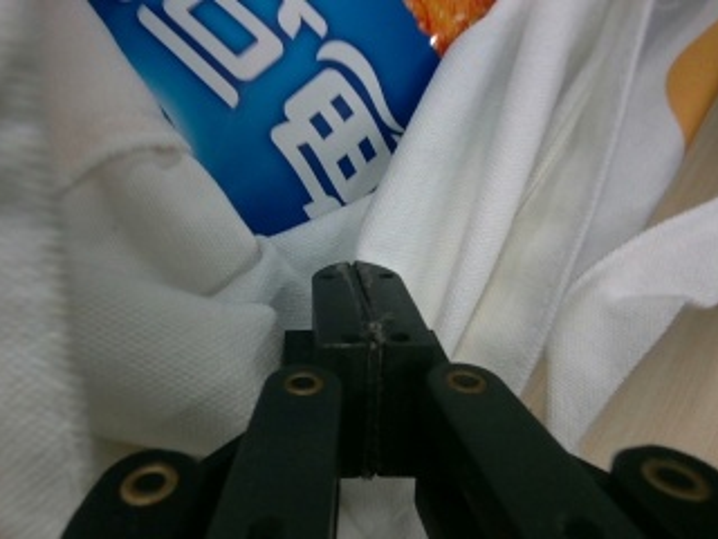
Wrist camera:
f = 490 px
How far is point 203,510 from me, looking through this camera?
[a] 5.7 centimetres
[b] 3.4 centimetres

a

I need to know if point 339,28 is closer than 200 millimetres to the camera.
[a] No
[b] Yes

b

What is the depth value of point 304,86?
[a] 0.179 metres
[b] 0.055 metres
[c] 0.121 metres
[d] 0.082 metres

c

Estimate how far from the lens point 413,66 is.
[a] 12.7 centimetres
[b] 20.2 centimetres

a

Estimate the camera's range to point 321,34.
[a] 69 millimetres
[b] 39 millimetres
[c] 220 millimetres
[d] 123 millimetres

d

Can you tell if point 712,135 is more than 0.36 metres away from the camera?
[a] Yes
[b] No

b

